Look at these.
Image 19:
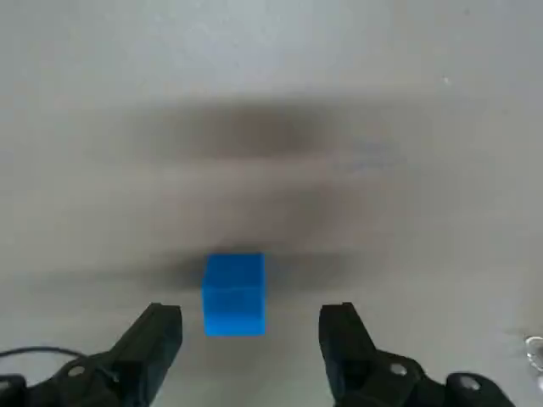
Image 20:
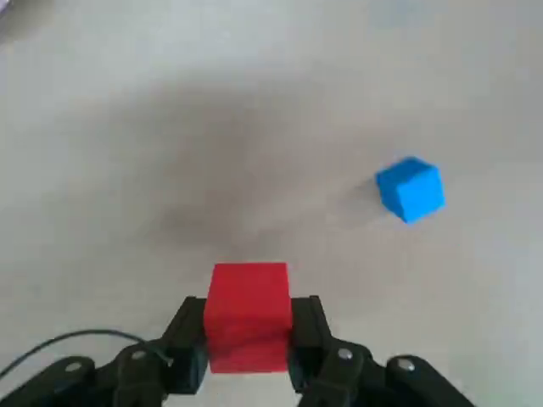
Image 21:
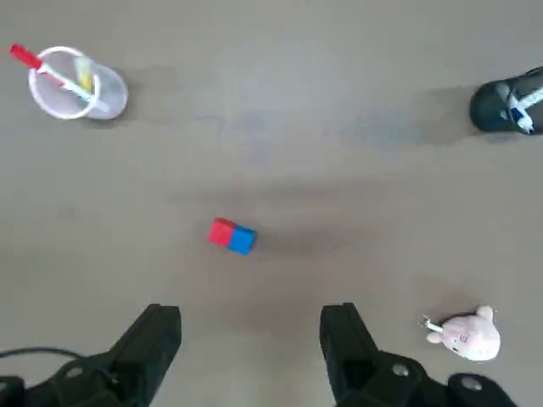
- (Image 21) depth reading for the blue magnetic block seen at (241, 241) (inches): 21
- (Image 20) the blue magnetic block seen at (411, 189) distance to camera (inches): 10
